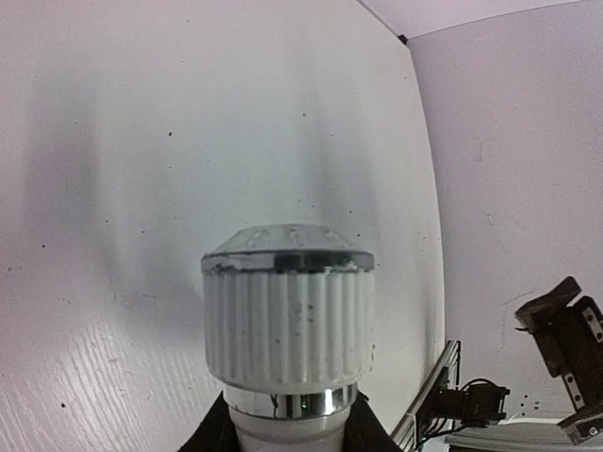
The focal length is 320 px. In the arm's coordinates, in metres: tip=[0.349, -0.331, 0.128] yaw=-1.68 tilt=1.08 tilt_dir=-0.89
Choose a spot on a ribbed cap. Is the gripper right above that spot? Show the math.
Ribbed cap: pixel (287, 320)
Spot straight below the gripper: (136, 338)
Error right in the picture ≈ -0.035 m (measured in the arm's xy plane; from this camera angle, the point appears right of the landing spot)
Error up in the picture ≈ 0.024 m
Picture right, in the arm's axes = (cos(yaw), sin(yaw)) = (cos(-1.68), sin(-1.68)) = (-0.109, -0.994)
Picture up, in the arm's axes = (-sin(yaw), cos(yaw)) = (0.994, -0.109)
Move = error right × picture right + error up × picture up = -0.035 × (-0.109, -0.994) + 0.024 × (0.994, -0.109) = (0.028, 0.032) m
New position = tip + move = (0.349, -0.331) + (0.028, 0.032) = (0.377, -0.299) m
Distance to move = √(0.028² + 0.032²) = 0.043 m
Lined up (within 0.02 m)? 0.043 ≥ 0.02, so no
